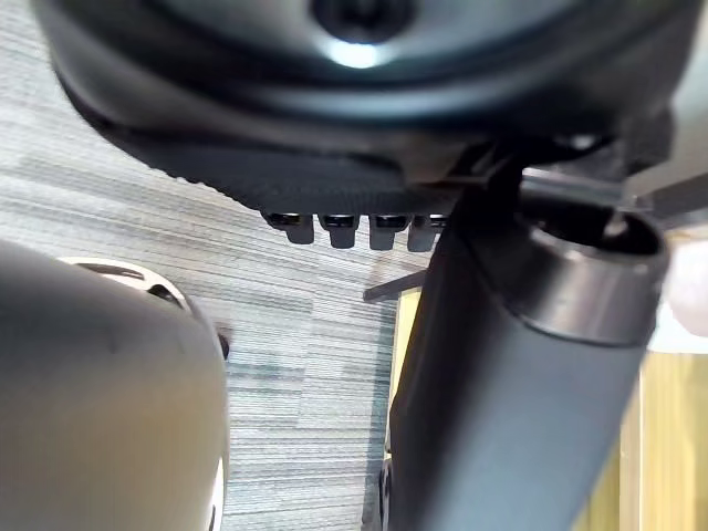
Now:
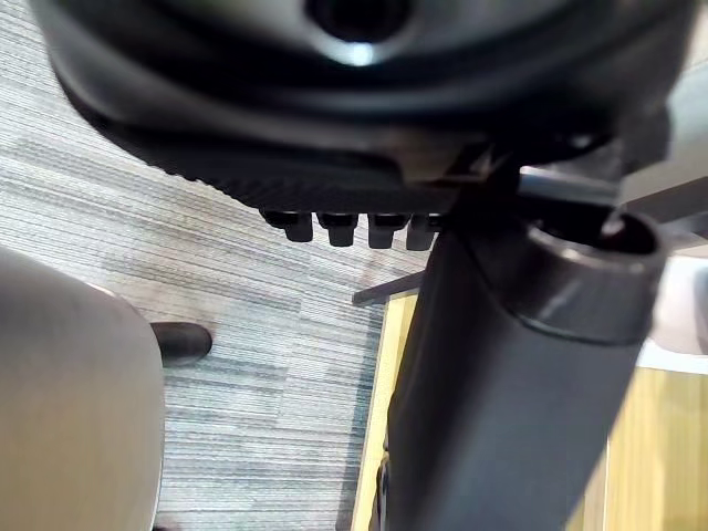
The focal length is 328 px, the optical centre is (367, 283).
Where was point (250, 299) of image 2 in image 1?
[263, 303]
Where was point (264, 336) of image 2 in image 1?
[280, 339]
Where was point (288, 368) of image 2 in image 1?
[304, 369]
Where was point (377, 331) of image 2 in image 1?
[391, 326]
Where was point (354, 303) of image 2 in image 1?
[366, 300]
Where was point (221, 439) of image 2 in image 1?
[245, 443]
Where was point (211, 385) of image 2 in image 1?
[231, 391]
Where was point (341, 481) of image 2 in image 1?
[364, 476]
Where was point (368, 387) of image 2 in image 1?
[385, 382]
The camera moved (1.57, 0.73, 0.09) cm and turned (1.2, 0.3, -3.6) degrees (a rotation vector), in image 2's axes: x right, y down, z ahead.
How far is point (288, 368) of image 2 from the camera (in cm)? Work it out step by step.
In image 1: (304, 369)
Lens distortion: small
Corrected for the turn = (304, 369) rotated by (-1.2, -0.3, 3.6) degrees = (296, 372)
Disparity in x = 296 − 288 = 8 px, too small to triangulate
Depth ≈ 57.1 cm
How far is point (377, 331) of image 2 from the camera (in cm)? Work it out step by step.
In image 1: (391, 326)
Lens distortion: small
Corrected for the turn = (391, 326) rotated by (-1.2, -0.3, 3.6) degrees = (386, 334)
Disparity in x = 386 − 377 = 9 px, too small to triangulate
Depth ≈ 64.8 cm
